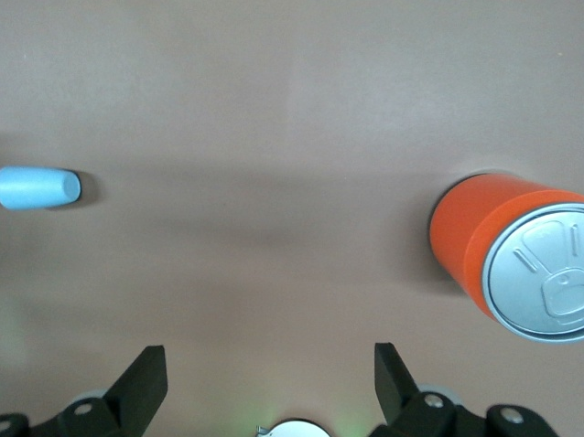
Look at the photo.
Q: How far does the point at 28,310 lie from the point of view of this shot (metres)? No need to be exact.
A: approx. 0.74 metres
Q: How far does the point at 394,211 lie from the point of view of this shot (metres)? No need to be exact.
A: approx. 0.59 metres
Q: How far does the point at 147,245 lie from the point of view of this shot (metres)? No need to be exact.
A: approx. 0.67 metres
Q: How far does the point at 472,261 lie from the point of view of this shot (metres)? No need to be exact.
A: approx. 0.42 metres
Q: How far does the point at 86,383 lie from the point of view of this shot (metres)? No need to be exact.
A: approx. 0.77 metres
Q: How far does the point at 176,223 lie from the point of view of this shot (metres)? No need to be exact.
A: approx. 0.65 metres
